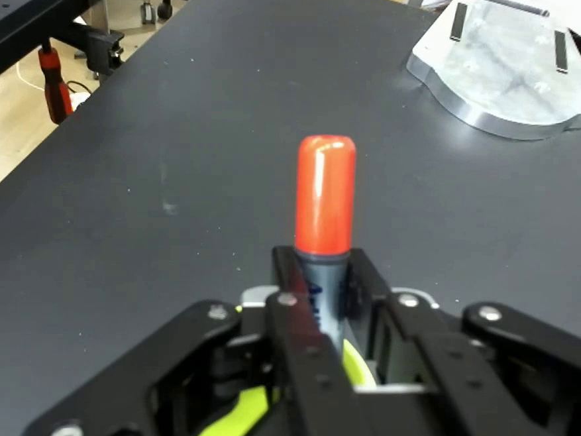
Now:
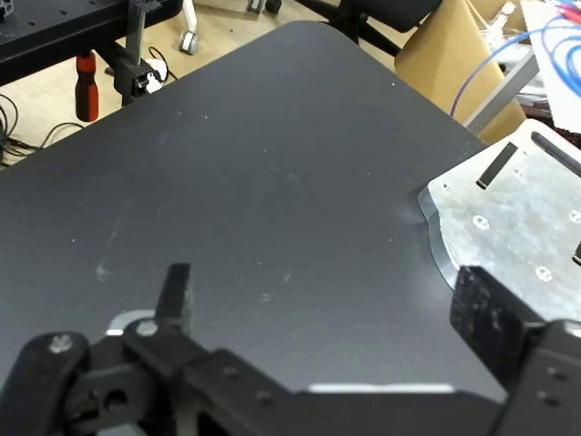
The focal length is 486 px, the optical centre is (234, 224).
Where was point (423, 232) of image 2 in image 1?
[426, 92]
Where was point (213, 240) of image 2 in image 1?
[253, 151]
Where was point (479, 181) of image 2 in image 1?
[452, 37]
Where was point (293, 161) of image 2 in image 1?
[287, 71]
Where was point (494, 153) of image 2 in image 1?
[451, 13]
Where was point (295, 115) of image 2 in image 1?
[268, 36]
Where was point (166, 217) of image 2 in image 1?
[202, 147]
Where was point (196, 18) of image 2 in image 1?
hidden
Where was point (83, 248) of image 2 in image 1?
[141, 193]
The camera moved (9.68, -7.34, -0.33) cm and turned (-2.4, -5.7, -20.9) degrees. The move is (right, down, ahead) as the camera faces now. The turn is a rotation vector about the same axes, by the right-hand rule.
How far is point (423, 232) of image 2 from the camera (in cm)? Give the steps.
Match in image 1: (426, 92)
Lens distortion: small
Corrected for the turn = (426, 92) rotated by (2.4, 5.7, 20.9) degrees = (527, 154)
Shift in x = 527 - 423 = 104 px
Pixels from centre = 527 - 234 = 293 px
Depth = (focal length × move right - pixels from centre × move ahead) / shift = (486 × 9.68 - 293 × (-0.33)) / 104 = (4704.48 - (-96.69)) / 104 = 4801.17 / 104 = 46.2 cm
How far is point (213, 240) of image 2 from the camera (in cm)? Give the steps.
Match in image 1: (253, 151)
Lens distortion: small
Corrected for the turn = (253, 151) rotated by (2.4, 5.7, 20.9) degrees = (330, 150)
Shift in x = 330 - 213 = 117 px
Pixels from centre = 330 - 234 = 96 px
Depth = (focal length × move right - pixels from centre × move ahead) / shift = (486 × 9.68 - 96 × (-0.33)) / 117 = (4704.48 - (-31.68)) / 117 = 4736.16 / 117 = 40.5 cm
